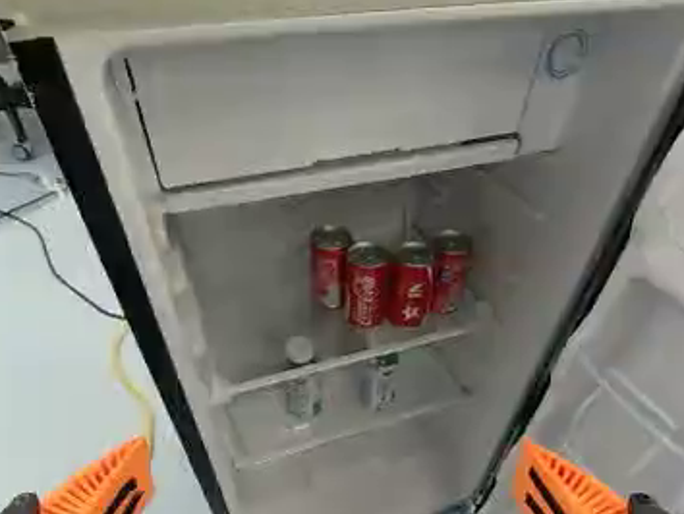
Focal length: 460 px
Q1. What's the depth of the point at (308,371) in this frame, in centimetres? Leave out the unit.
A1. 55.6

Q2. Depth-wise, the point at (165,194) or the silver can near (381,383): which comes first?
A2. point at (165,194)

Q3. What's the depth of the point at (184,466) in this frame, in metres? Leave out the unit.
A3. 0.826

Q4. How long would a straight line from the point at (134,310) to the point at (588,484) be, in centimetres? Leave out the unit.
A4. 30.2

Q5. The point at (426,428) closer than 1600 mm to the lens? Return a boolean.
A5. true

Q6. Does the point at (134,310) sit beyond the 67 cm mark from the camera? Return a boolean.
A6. false

